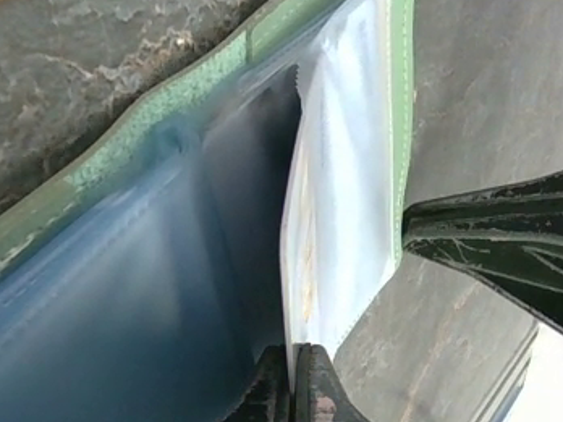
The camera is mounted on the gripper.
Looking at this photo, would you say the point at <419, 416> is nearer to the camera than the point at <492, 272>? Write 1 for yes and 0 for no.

0

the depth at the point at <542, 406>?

Approximately 0.659 m.

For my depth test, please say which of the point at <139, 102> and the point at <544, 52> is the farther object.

The point at <544, 52>, by depth.

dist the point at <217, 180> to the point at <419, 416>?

approx 0.239 m

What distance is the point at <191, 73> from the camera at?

Somewhere near 0.116 m.

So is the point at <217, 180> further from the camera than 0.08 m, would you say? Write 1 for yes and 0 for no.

1

